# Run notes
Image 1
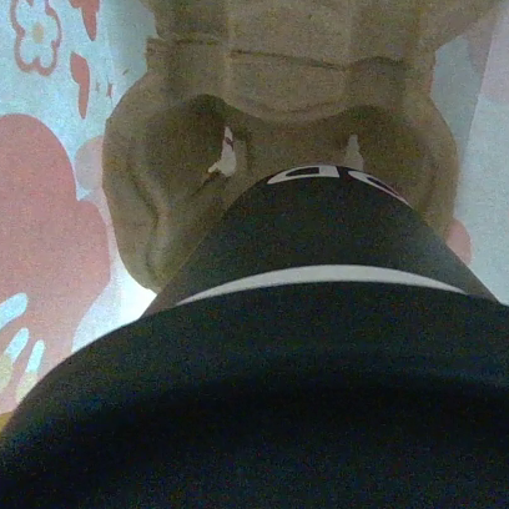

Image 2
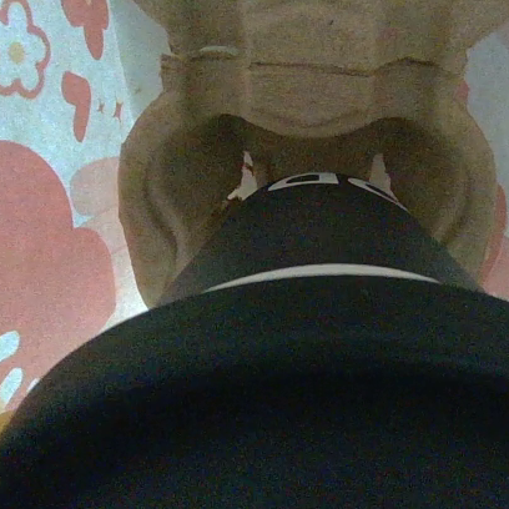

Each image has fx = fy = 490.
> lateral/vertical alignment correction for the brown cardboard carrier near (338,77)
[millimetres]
2 mm right and 52 mm up
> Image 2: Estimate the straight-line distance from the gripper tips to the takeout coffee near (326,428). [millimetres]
49 mm
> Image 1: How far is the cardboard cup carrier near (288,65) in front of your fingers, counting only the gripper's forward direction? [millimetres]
72 mm
